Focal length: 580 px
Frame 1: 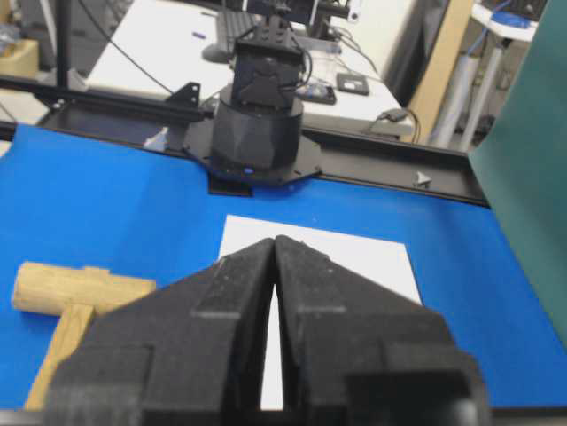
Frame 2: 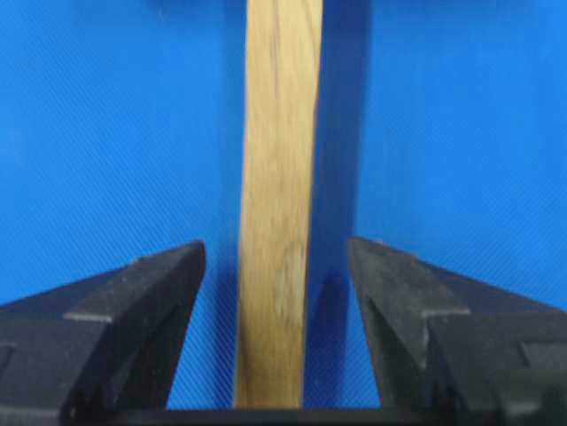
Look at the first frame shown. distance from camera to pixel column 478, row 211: 802mm
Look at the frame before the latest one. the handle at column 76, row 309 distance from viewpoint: 471mm
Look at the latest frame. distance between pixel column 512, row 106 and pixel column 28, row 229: 157mm
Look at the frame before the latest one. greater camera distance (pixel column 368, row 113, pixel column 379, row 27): pixel column 379, row 27
